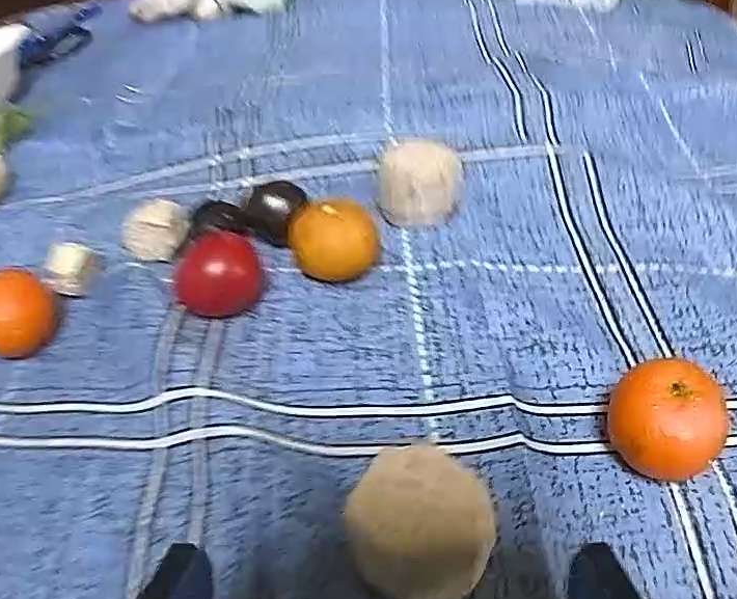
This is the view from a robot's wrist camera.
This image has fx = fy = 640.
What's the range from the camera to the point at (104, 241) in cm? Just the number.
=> 26.7
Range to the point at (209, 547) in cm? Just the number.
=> 15.8
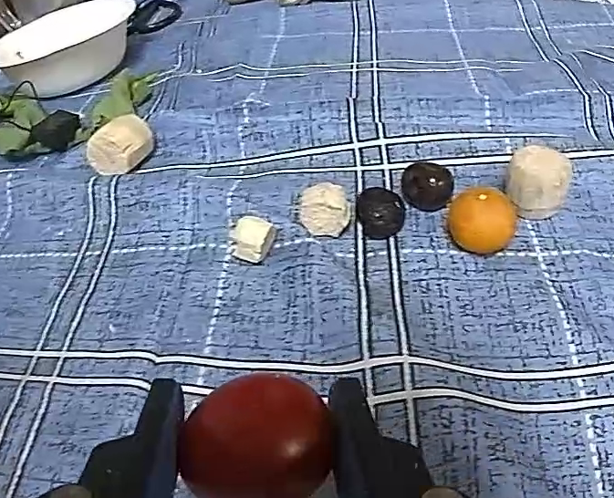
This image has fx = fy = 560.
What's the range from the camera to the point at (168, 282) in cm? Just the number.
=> 26.4
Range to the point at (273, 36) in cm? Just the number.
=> 47.9
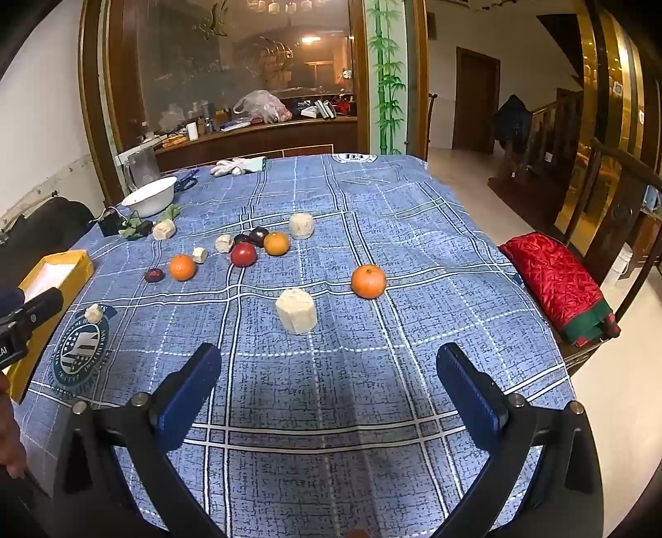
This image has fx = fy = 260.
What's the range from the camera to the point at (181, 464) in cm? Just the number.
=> 12.5
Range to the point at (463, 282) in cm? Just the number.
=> 24.1
